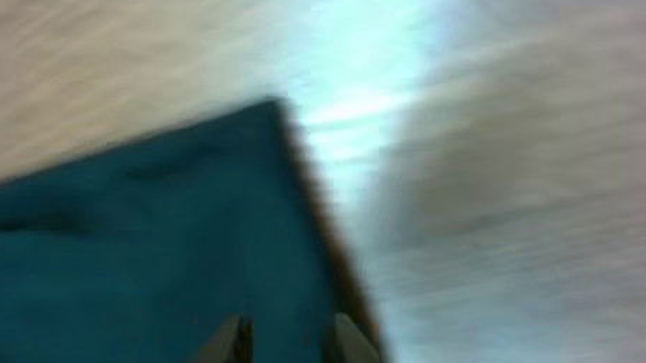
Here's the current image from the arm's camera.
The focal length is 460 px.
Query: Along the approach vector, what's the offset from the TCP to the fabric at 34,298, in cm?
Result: approx. 14.6 centimetres
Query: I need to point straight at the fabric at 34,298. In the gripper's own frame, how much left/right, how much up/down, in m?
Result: left by 0.152 metres; down by 0.116 metres
